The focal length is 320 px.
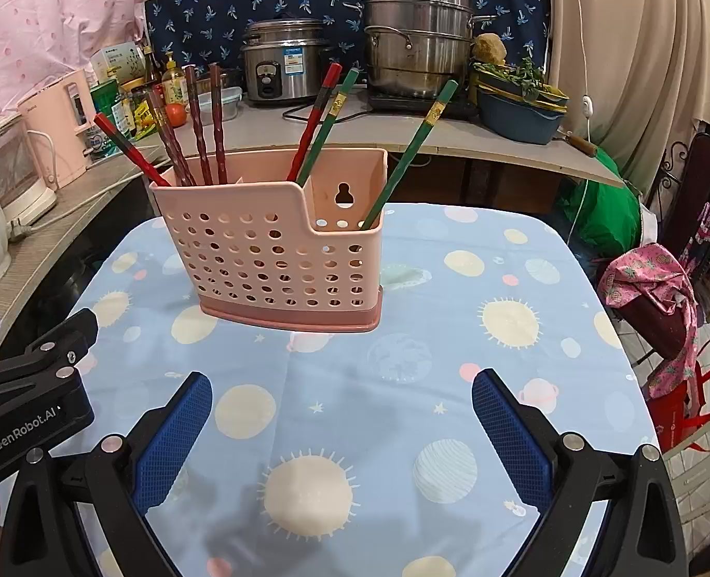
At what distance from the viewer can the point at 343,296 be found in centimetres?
26.5

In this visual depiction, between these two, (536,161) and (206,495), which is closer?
(206,495)

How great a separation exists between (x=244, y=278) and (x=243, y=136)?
487mm

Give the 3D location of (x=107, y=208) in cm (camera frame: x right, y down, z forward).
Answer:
(-51.6, -16.7, 51.1)

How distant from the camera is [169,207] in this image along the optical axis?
0.22 meters

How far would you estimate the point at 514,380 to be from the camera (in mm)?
245

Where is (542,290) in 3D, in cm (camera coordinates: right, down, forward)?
(21.3, 0.3, 32.1)

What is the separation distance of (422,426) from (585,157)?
0.81 metres

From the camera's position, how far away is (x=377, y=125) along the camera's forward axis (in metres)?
0.63

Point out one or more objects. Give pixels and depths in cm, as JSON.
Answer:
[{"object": "pink perforated holder", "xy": [273, 254], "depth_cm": 23.6}]

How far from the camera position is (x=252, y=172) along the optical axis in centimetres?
25.5

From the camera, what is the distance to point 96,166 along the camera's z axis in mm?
516

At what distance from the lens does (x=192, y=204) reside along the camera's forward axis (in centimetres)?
21.2

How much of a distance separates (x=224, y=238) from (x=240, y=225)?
0.02 metres

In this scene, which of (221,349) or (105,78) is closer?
(221,349)

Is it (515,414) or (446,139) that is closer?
(515,414)

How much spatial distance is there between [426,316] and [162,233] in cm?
39.4

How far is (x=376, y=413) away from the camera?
0.23m
